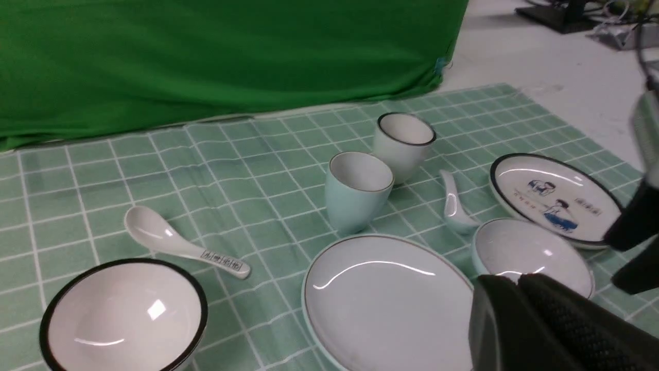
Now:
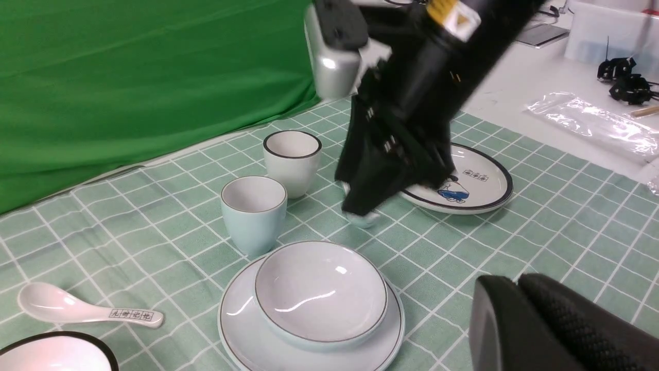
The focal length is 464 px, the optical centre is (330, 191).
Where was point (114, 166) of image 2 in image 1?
[226, 111]
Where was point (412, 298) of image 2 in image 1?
hidden
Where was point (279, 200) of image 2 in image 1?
[385, 184]
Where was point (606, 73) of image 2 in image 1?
out of view
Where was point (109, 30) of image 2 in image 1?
out of view
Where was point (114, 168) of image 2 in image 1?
[226, 113]
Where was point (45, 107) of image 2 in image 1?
[180, 40]
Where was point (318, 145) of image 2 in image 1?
[433, 136]
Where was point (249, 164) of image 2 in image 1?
[352, 138]
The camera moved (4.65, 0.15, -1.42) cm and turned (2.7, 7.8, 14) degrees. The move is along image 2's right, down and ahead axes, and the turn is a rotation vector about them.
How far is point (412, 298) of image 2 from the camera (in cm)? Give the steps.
In image 1: hidden, so can't triangulate
Depth ≈ 50.6 cm
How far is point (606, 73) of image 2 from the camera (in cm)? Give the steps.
In image 1: out of view, so can't triangulate
Depth ≈ 110.5 cm
